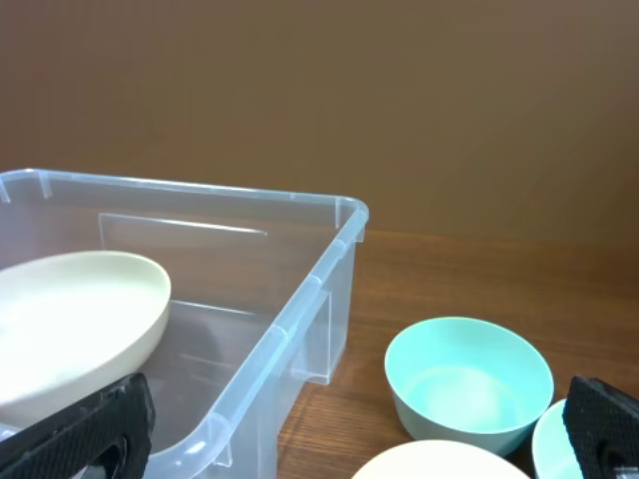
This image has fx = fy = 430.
With respect to the gripper tips, the lateral displacement of the container seen at (254,246) is 11.1 cm to the left.
For alignment with the white bowl seen at (59,319), the direction of travel is left.
Relative to the end effector, the pale blue bowl seen at (467,371) falls on the right.
